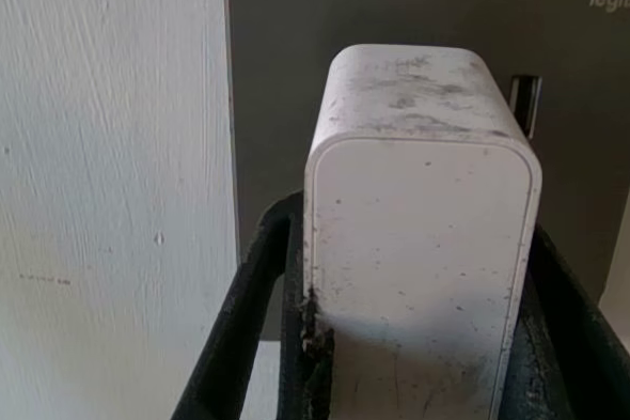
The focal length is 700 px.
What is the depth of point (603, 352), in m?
0.09
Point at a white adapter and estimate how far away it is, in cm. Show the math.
Location: (425, 170)
Edges: (304, 254), (524, 268)
Size in pixels = √((524 − 304)² + (268 − 254)²) = 220 px
Real size ≈ 2.9 cm
Distance = focal length × real size ÷ size in pixels = 700 × 2.9 ÷ 220 = 9.2 cm
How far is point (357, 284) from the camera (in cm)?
9.4
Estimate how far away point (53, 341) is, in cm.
18.4
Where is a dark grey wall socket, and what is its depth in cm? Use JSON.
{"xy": [563, 22], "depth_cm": 14.2}
